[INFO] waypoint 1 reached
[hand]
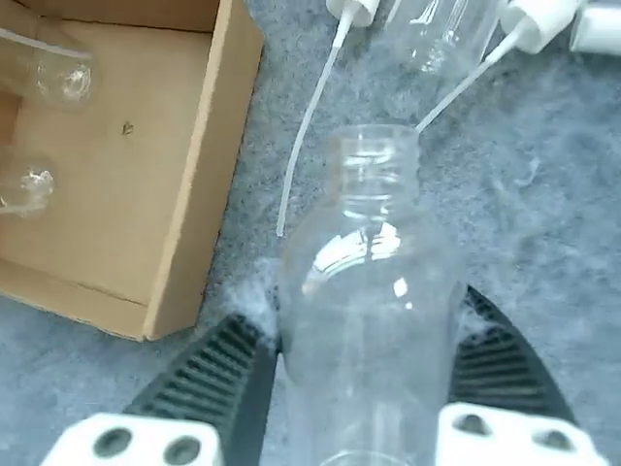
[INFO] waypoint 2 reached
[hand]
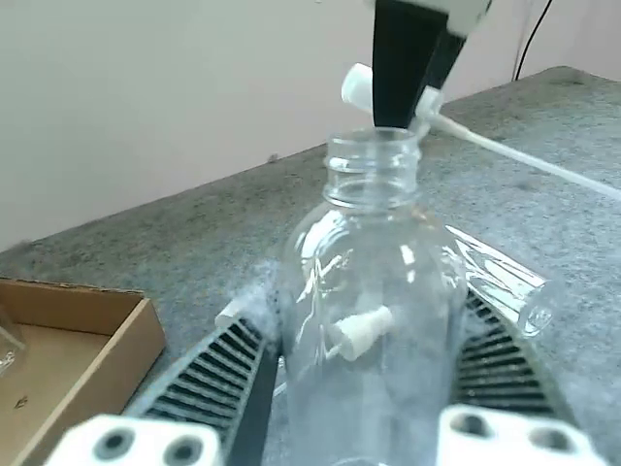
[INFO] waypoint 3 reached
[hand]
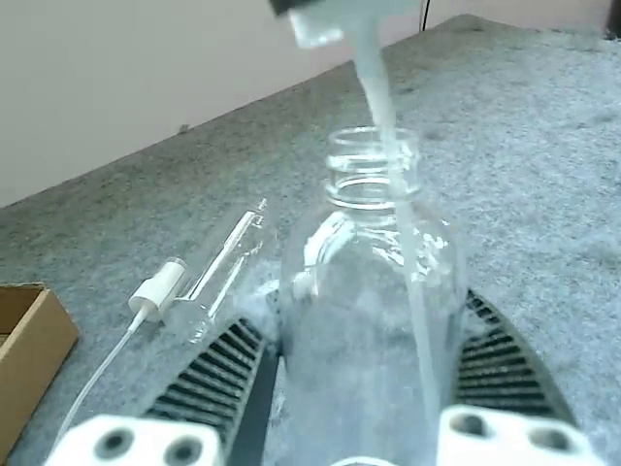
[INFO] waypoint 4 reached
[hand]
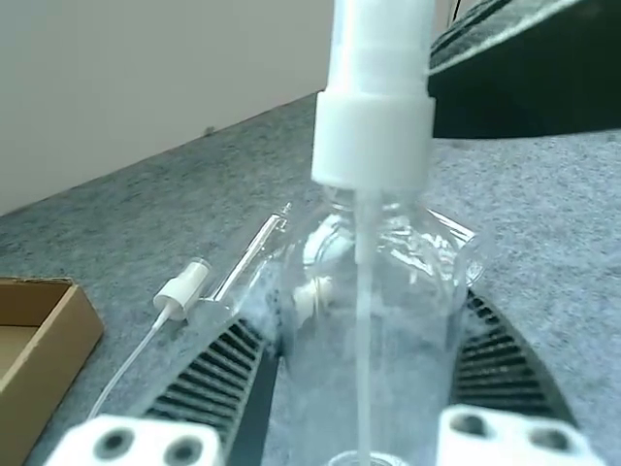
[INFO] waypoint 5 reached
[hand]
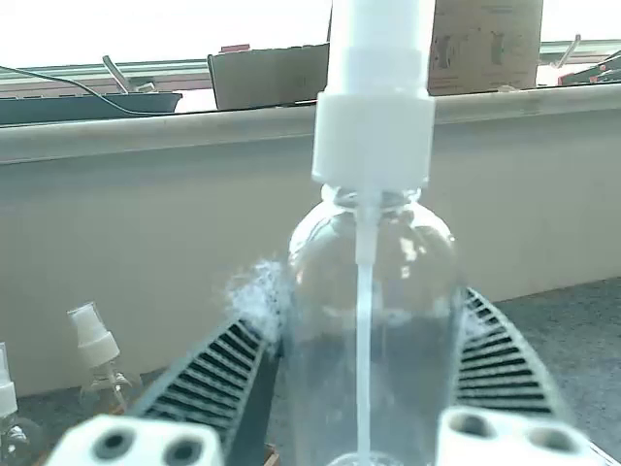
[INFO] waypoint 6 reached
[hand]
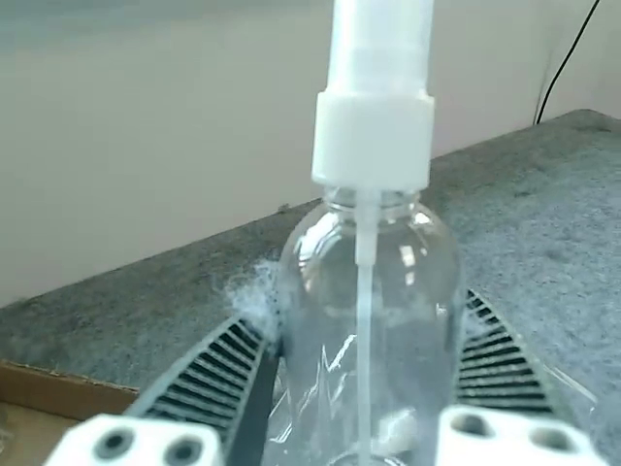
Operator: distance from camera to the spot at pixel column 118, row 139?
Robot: Estimated at 37.7 cm.
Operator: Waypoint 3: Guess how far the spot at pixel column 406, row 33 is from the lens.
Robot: 63.1 cm from the camera.
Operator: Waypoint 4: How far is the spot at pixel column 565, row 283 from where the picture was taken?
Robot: Depth: 26.3 cm.
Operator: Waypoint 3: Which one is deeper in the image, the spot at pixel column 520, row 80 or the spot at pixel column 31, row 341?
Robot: The spot at pixel column 520, row 80 sits farther back.
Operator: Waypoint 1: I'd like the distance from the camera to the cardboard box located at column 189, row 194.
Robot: Roughly 17.9 cm.
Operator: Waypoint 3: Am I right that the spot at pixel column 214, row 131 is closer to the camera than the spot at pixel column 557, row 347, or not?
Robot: Nope.
